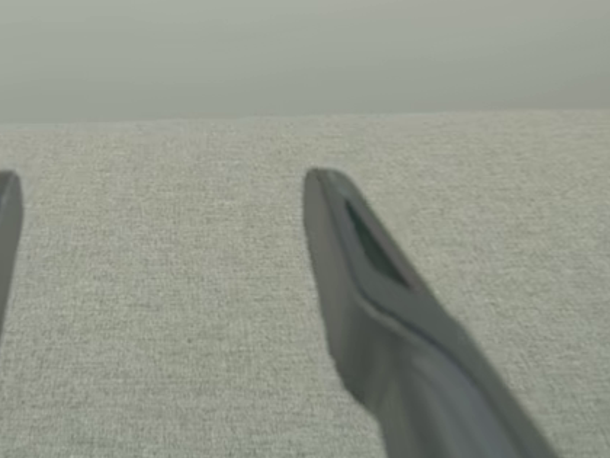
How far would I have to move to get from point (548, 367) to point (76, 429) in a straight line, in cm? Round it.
Estimated: 18cm.
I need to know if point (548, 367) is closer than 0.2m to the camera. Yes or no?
No.
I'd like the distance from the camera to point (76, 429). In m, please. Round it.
About 0.26m from the camera.
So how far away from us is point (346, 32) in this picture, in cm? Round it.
Looks like 71cm.
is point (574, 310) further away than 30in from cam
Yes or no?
No.
